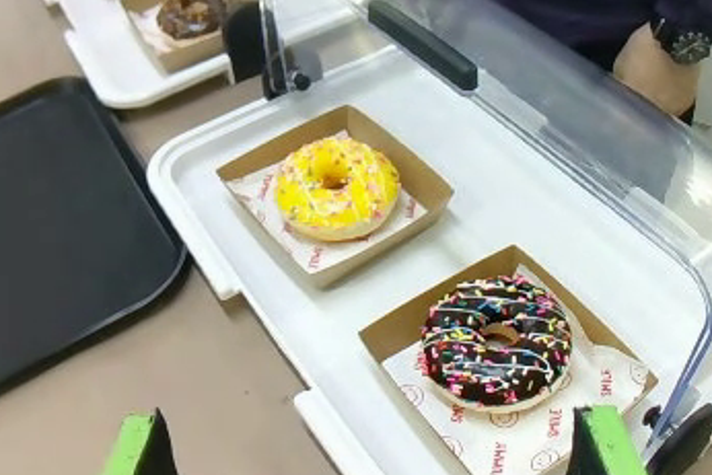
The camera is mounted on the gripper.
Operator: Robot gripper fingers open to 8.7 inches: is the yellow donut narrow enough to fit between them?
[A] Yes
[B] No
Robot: A
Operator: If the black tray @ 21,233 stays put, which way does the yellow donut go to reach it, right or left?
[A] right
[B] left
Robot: B
